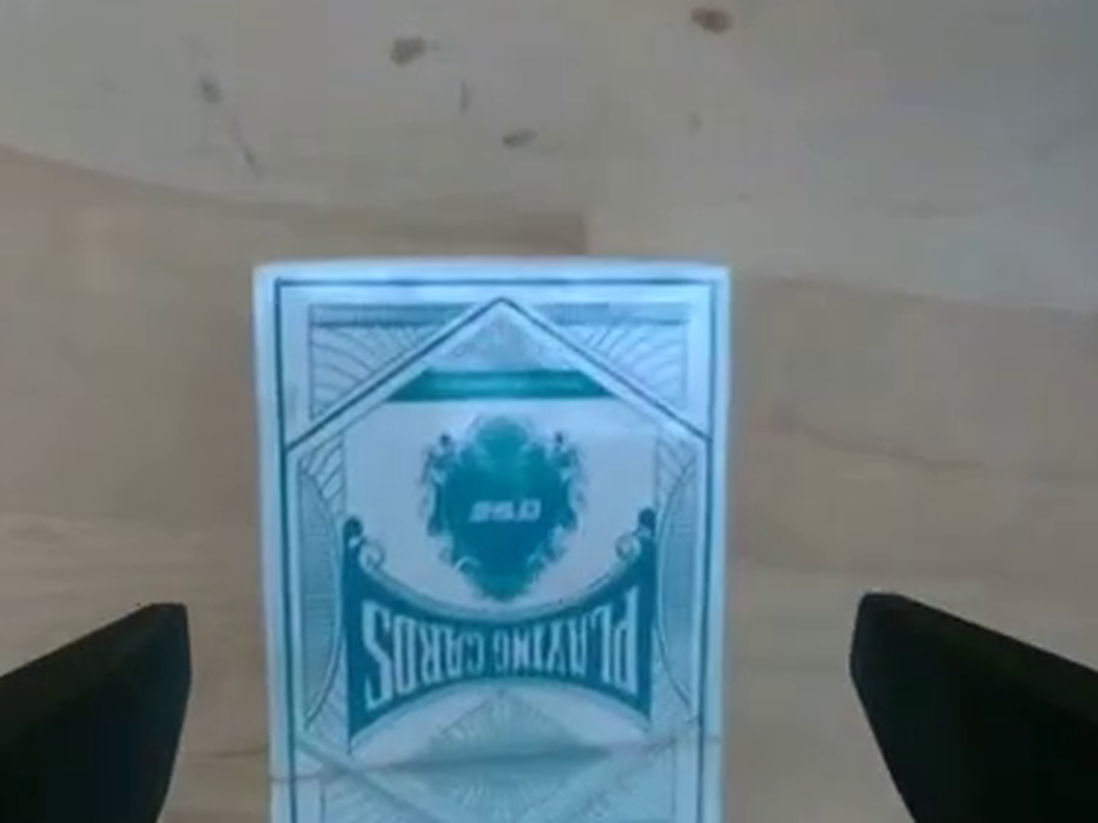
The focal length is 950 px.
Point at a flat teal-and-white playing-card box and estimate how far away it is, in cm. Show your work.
Position in the image: (493, 578)
Edges: (264, 585), (721, 585)
Size in the image = 721 - 264 = 457 px
Real size ~ 6.4 cm
Depth = focal length * real size / size in the image = 950 * 6.4 / 457 = 13.3 cm
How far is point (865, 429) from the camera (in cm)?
15.2
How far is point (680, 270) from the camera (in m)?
0.129
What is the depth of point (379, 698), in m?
0.132
